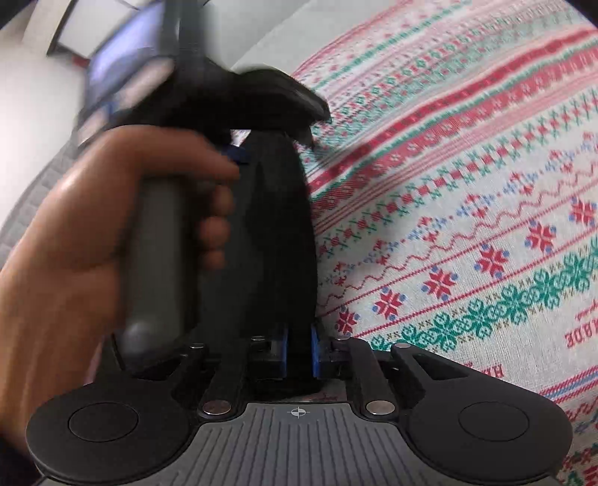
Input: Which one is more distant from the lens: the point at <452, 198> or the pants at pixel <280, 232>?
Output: pants at pixel <280, 232>
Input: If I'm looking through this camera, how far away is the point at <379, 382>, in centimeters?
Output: 6.6
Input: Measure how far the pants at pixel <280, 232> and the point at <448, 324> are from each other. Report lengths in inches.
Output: 5.1
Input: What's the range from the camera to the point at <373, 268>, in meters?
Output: 0.146
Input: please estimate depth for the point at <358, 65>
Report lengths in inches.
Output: 9.9
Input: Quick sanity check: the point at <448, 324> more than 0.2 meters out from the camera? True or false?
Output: False.
